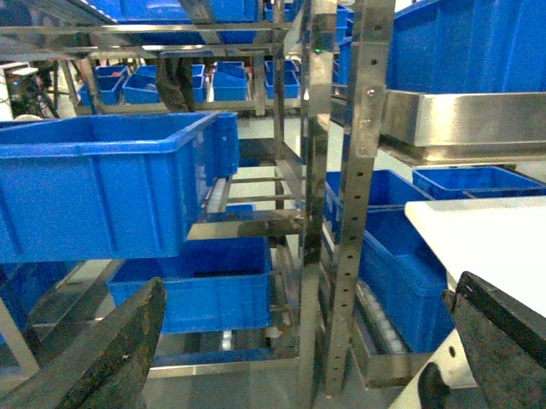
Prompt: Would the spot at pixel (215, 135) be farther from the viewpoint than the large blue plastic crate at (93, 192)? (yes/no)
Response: Yes.

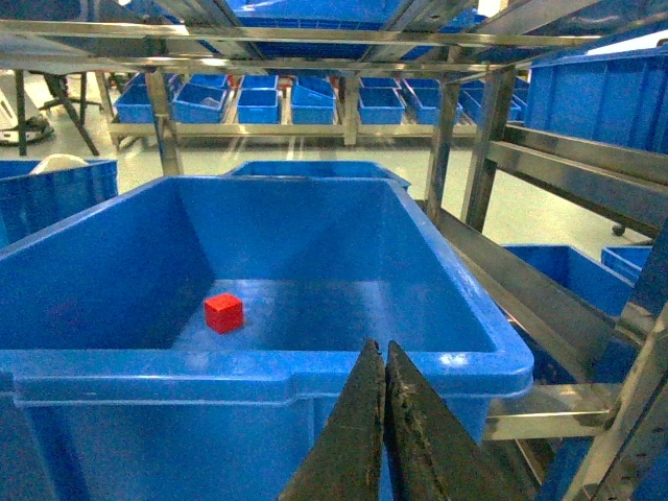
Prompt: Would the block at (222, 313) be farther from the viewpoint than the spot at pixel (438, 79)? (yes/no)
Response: No.

